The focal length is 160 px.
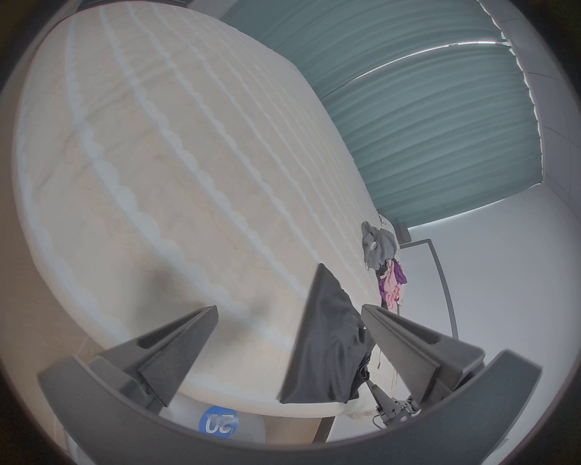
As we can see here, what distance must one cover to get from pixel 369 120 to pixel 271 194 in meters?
1.530

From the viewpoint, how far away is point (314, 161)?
0.403 metres

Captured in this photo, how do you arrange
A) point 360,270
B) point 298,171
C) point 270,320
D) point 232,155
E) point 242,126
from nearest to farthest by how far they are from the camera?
point 270,320
point 232,155
point 242,126
point 298,171
point 360,270

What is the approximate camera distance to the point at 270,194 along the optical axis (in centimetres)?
22.8

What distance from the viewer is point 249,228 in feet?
0.603

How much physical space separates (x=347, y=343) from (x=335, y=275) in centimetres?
14.0

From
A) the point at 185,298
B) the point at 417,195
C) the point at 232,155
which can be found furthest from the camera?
the point at 417,195

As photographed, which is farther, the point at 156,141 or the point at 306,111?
the point at 306,111

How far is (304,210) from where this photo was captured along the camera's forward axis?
0.960 ft

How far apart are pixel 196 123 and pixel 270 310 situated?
246mm

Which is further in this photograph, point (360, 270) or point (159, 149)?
point (360, 270)

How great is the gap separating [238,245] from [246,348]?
0.108 meters

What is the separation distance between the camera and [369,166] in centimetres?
141.6

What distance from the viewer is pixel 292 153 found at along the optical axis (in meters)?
0.317

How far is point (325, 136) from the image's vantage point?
621 mm

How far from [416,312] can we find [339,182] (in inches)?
45.84

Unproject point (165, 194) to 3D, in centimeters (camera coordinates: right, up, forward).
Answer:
(-11.1, 3.4, 11.5)

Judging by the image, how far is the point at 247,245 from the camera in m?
0.174

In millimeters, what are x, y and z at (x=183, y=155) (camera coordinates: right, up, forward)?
(-111, 81, 135)

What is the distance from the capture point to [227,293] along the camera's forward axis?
0.140 metres

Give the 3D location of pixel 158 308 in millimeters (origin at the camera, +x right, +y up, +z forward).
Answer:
(-98, -57, 89)

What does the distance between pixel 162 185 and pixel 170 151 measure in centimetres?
4.1

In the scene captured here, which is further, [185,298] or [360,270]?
[360,270]
